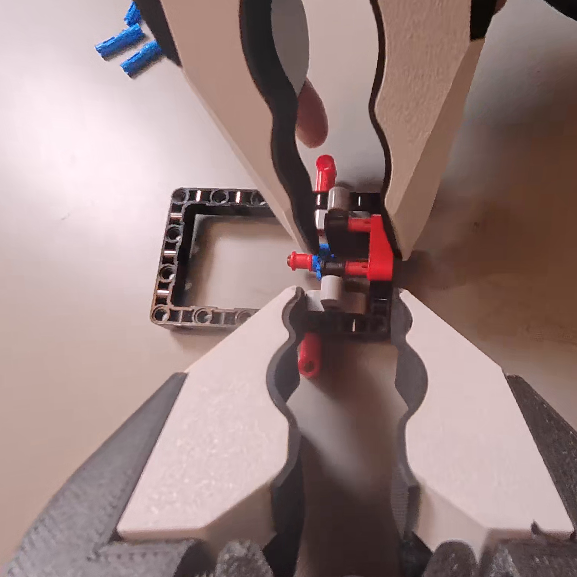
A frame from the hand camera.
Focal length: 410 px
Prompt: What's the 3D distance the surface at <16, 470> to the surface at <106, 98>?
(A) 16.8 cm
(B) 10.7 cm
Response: A

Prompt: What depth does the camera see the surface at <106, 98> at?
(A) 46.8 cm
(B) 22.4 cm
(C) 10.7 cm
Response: B

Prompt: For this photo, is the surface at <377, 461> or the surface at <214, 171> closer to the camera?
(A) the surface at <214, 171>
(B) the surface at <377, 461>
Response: B

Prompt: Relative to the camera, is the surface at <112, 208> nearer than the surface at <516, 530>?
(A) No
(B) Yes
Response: A

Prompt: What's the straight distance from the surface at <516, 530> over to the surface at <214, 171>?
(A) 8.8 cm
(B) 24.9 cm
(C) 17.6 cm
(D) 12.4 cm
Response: C

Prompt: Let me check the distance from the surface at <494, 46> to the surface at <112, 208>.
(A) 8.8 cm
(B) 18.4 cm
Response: B

